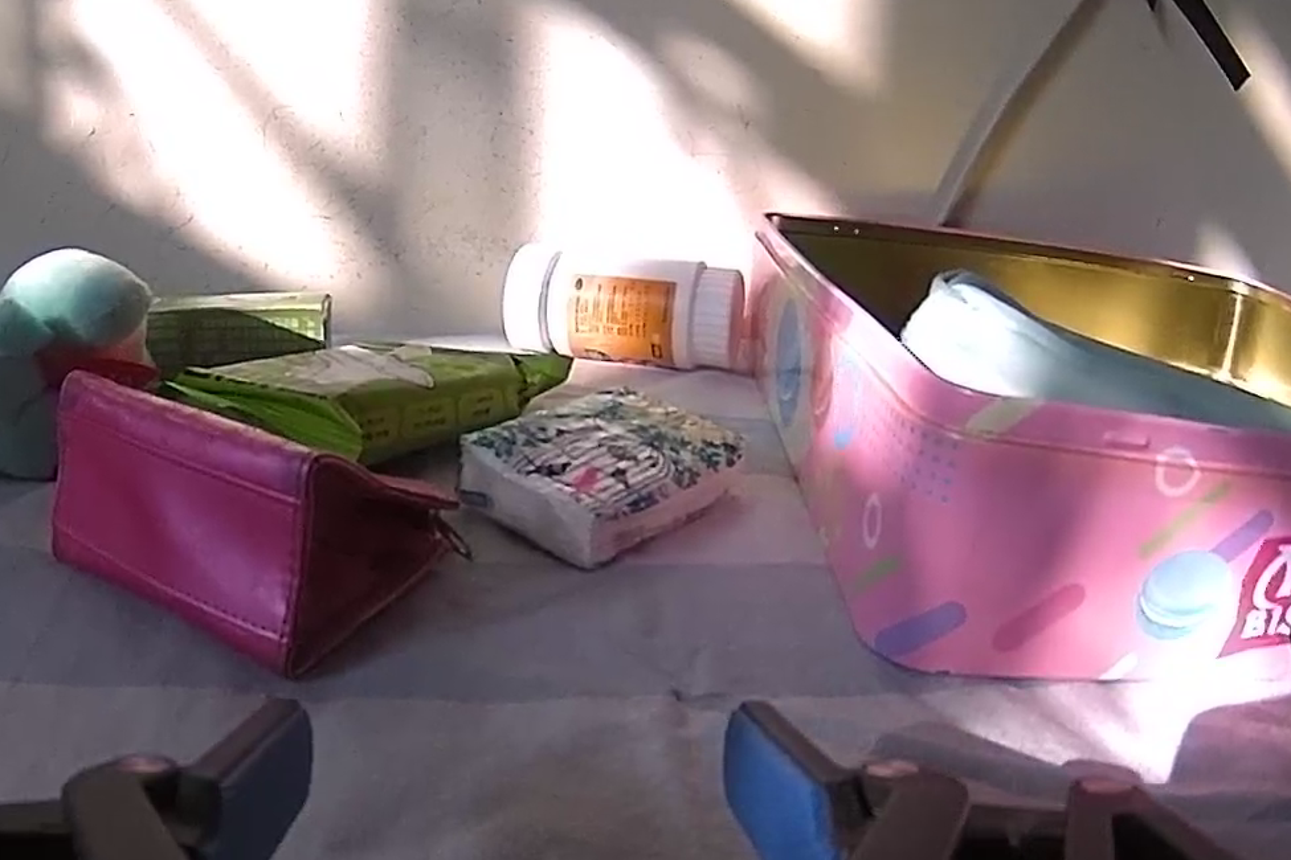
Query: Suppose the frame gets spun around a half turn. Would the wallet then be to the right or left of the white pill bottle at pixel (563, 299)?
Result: Right.
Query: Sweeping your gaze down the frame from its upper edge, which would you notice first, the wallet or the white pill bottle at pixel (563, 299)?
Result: The white pill bottle.
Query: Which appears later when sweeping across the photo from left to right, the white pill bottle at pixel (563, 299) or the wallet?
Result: The white pill bottle.
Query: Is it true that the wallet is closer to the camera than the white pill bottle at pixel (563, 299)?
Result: Yes.
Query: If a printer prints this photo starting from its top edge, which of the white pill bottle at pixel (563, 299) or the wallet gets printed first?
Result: The white pill bottle.
